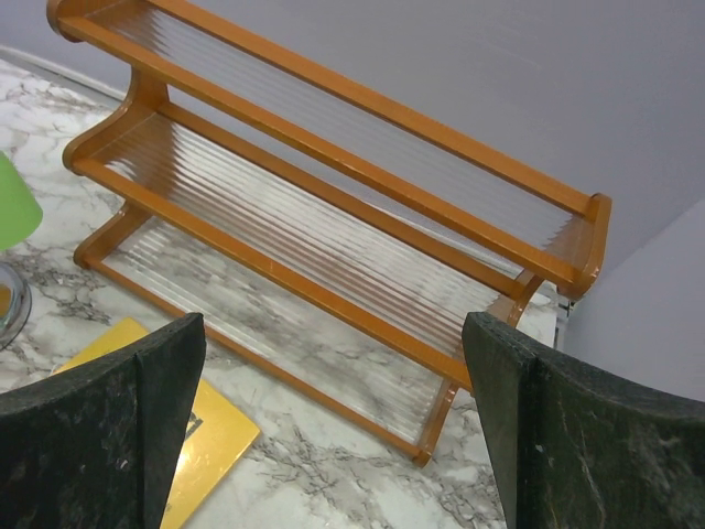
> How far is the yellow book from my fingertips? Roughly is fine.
386 millimeters
